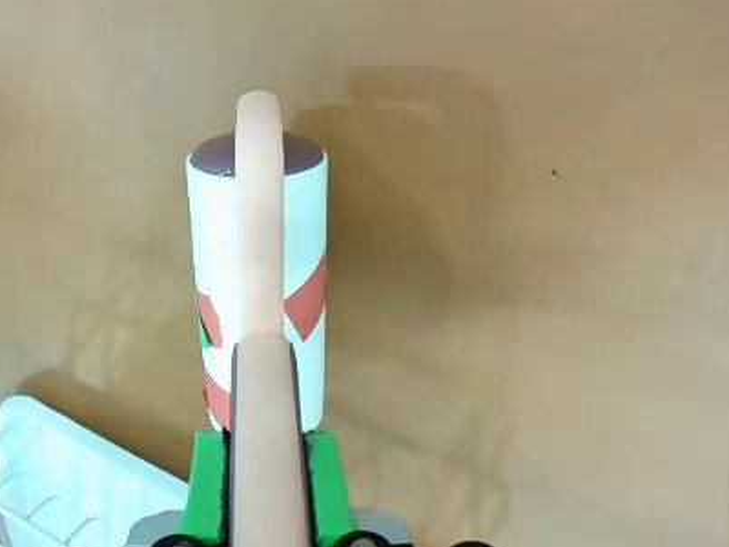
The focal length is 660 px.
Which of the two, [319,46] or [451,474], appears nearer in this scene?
[319,46]

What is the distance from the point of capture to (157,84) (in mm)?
237

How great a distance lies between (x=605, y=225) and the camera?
22.1 centimetres

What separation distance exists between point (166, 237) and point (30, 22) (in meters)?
0.111

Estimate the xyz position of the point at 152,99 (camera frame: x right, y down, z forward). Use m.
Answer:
(-0.081, -0.068, 0.241)

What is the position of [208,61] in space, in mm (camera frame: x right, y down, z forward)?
(-56, -78, 229)

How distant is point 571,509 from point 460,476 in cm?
5.5

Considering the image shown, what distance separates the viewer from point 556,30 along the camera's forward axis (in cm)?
19.6

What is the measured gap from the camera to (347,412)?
0.292 meters

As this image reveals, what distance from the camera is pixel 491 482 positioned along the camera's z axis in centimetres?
28.6

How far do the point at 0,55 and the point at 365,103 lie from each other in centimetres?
16.5

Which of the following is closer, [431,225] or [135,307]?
[431,225]

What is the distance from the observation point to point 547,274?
23.7 centimetres

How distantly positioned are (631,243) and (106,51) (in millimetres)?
210

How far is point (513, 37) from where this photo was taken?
0.202 m

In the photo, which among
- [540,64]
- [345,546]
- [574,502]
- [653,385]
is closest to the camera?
[345,546]

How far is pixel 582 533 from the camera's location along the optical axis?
28.4 centimetres
